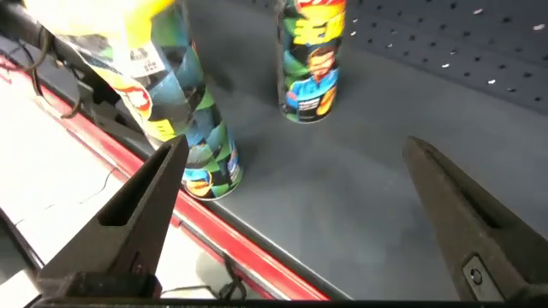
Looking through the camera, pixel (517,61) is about 29 cm away.
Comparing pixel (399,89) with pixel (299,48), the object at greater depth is pixel (399,89).
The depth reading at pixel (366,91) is 33 cm.
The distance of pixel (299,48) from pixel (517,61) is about 23 cm.
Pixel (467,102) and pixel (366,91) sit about 11 cm from each other.
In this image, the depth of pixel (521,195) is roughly 26 cm.
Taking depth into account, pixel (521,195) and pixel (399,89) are 16 cm apart.
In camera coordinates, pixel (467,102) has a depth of 32 cm.
